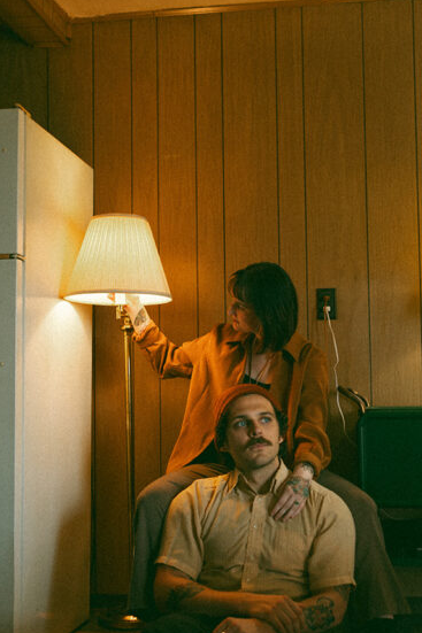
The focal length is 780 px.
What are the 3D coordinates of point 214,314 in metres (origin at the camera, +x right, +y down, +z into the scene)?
(0.02, -0.01, 3.03)

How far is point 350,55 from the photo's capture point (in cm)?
305

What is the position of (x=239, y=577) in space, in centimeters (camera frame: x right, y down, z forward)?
(7, 67, 197)

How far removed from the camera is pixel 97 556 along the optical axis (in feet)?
9.87

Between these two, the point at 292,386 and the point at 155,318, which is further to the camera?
the point at 155,318

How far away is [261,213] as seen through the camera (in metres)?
3.04

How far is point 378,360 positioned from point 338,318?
22 centimetres

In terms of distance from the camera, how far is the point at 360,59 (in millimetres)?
3043

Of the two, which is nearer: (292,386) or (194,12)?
(292,386)

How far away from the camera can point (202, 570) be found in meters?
2.03

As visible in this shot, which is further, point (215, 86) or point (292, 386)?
point (215, 86)

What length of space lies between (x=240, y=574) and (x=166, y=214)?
158cm

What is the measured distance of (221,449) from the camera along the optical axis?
2.17 m

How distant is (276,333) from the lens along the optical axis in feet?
8.34

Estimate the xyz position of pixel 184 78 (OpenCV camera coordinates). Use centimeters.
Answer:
(-10, -96, 316)

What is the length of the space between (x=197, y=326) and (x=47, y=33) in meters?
1.33

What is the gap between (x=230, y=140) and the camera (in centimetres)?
310

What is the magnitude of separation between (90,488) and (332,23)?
2.05m

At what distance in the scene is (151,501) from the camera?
7.51 ft

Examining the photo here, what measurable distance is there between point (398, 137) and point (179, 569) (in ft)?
6.12

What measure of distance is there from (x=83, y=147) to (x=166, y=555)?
182 centimetres
